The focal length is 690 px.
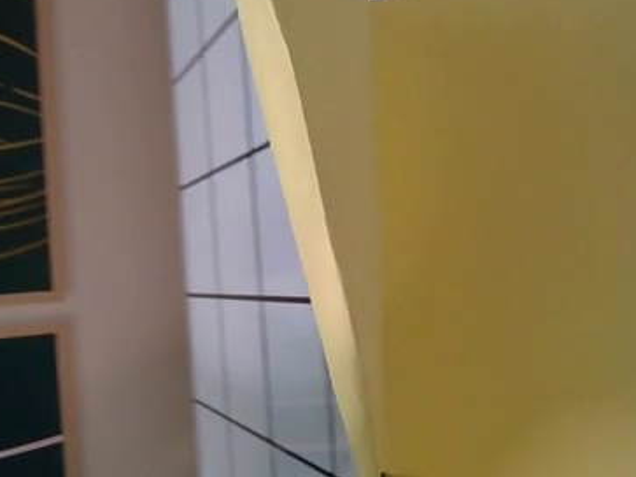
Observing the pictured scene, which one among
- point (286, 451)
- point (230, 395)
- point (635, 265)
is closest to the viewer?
point (635, 265)

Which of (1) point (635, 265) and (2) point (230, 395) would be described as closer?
(1) point (635, 265)

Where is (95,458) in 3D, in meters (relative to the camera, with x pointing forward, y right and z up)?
(0.726, -0.230, -0.229)

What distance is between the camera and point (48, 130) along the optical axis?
0.73 m

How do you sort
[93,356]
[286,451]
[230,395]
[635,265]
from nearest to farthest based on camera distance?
[635,265]
[286,451]
[230,395]
[93,356]

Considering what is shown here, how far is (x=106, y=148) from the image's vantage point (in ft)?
2.45

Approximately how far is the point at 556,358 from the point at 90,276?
0.65 m

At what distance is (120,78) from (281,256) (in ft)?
1.34

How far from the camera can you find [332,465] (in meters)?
0.39

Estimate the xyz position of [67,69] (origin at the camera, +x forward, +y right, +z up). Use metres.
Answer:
(0.738, -0.258, 0.174)

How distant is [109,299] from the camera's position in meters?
0.74

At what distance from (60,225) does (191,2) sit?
274 mm

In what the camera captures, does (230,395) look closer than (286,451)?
No

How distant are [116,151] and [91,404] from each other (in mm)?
266

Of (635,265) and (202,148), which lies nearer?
(635,265)

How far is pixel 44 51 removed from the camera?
2.397 ft

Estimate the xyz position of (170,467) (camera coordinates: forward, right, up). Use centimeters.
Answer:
(75.3, -15.9, -24.8)

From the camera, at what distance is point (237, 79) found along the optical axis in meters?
0.50

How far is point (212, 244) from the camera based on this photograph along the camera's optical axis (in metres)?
0.58

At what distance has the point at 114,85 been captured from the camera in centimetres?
75.4

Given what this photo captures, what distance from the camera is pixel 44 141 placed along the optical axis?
72.6cm

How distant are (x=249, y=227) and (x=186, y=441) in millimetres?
363

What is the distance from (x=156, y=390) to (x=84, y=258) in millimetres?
159
